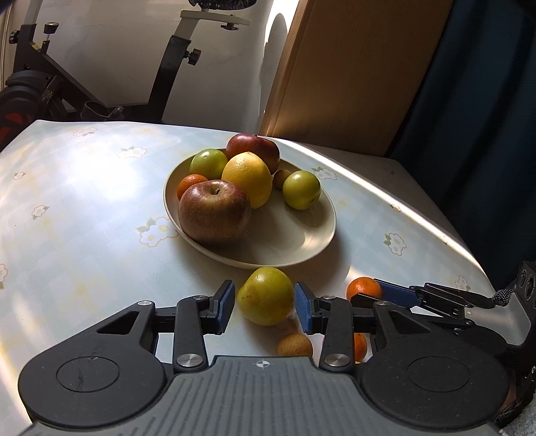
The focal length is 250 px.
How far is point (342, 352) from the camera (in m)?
0.063
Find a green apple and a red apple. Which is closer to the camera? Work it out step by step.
Green apple: pixel (302, 185), depth ≈ 28.5 cm
Red apple: pixel (214, 209), depth ≈ 19.6 cm
Comparison: 19.6 < 28.5
Answer: red apple
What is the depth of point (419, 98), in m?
0.452
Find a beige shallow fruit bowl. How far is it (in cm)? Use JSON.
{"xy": [281, 235], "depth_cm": 27.4}
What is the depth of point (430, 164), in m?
0.506
